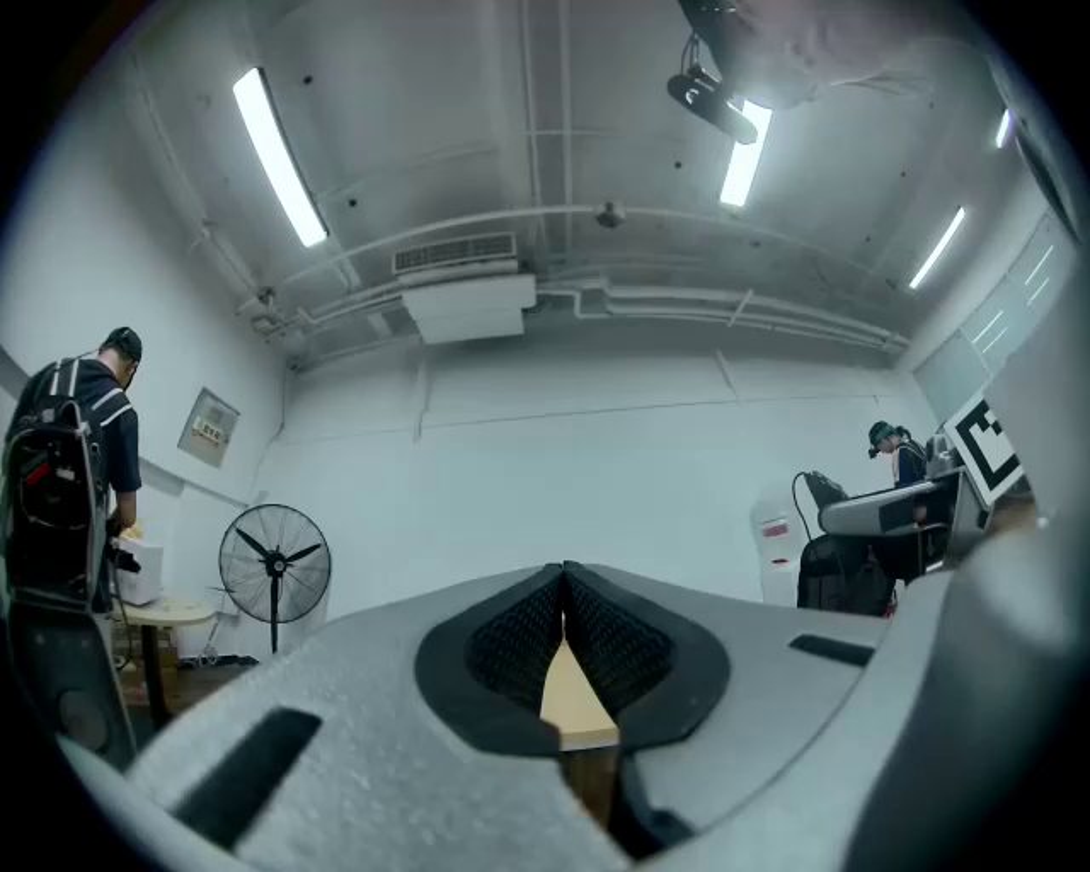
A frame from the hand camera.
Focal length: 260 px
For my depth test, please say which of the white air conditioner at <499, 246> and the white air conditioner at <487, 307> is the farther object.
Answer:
the white air conditioner at <487, 307>
